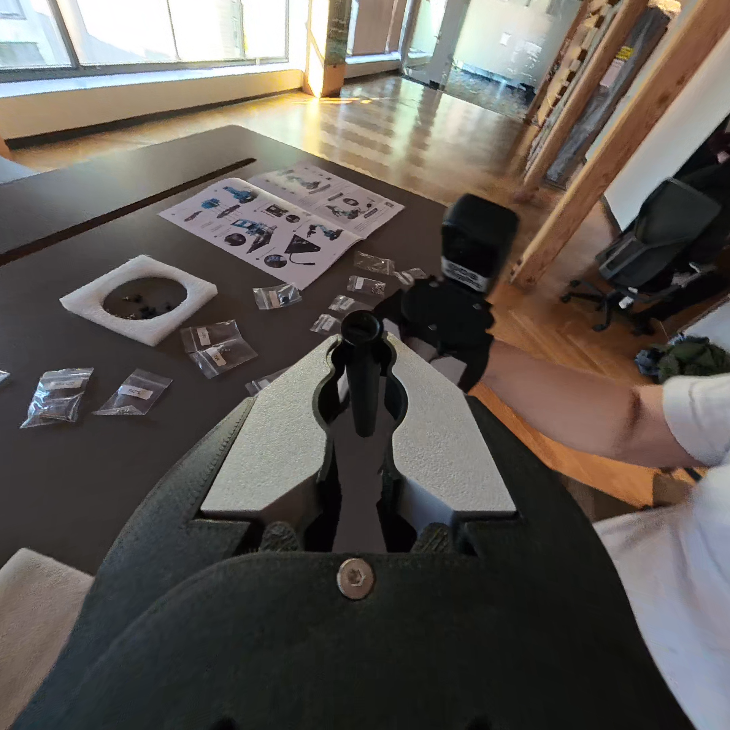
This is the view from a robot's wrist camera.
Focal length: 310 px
Where along the depth axis is pixel [15, 78], counting from the camera in m?
2.41 m.

Where along the depth axis is pixel [570, 348], counting from the camera in m?
2.30 m.

Where along the depth axis is pixel [519, 357], counting from the camera in m?
0.33 m.

Where along the depth axis is pixel [472, 176], counting from the camera in m?
4.32 m.

Where along the depth axis is pixel [24, 543], counting from the camera in m?
0.22 m.

